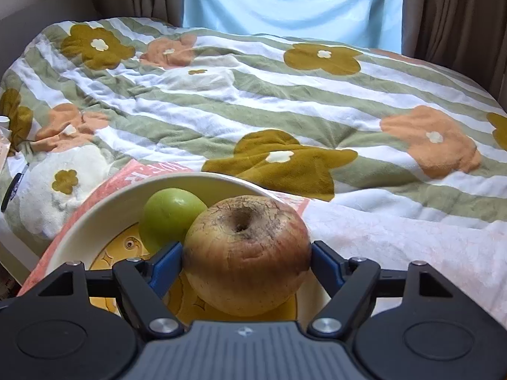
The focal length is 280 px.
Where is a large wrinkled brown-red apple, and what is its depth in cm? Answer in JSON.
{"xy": [247, 247], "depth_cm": 11.7}
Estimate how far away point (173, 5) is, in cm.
121.7
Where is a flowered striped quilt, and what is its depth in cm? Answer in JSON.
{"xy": [375, 131], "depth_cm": 59.7}
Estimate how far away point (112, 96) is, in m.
0.80
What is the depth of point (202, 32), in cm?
101.2
